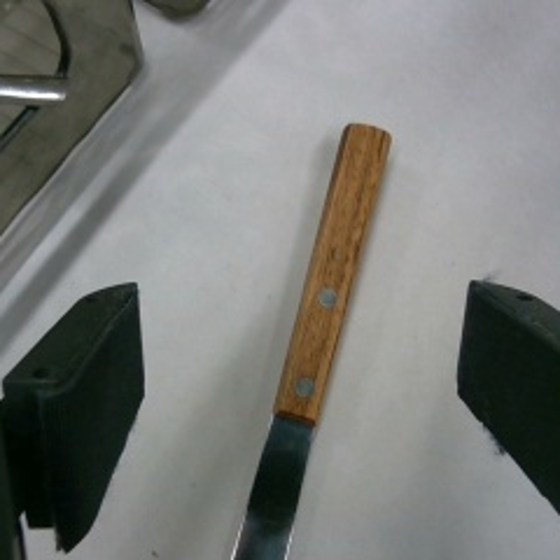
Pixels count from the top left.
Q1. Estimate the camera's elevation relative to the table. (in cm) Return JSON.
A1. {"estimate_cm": 15.6}

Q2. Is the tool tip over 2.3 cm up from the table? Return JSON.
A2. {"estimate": true}

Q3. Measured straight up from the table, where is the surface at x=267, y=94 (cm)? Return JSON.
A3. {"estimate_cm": 0.0}

